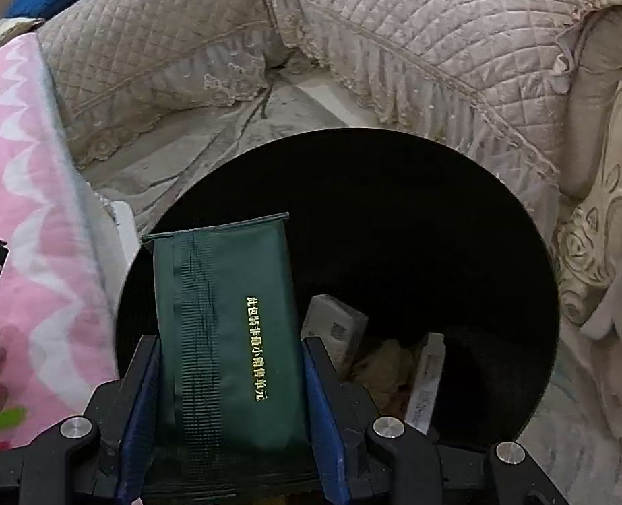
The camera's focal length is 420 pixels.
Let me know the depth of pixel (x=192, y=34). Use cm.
92.6 centimeters.
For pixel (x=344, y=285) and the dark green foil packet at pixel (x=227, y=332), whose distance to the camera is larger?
Pixel (x=344, y=285).
